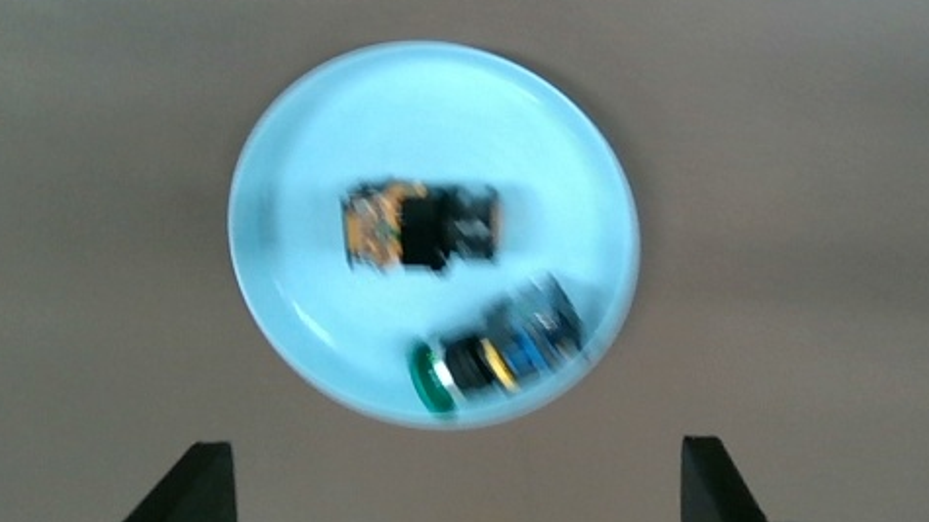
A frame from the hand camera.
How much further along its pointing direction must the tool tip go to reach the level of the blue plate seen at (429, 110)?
18.9 centimeters
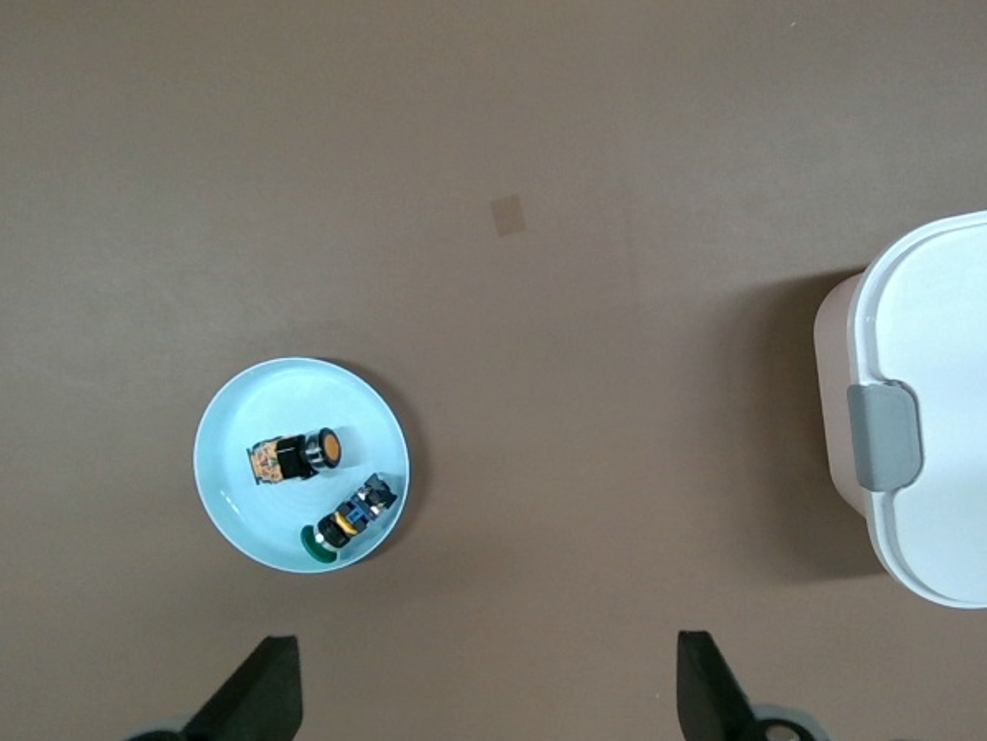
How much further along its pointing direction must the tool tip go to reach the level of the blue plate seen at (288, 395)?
38.7 centimeters
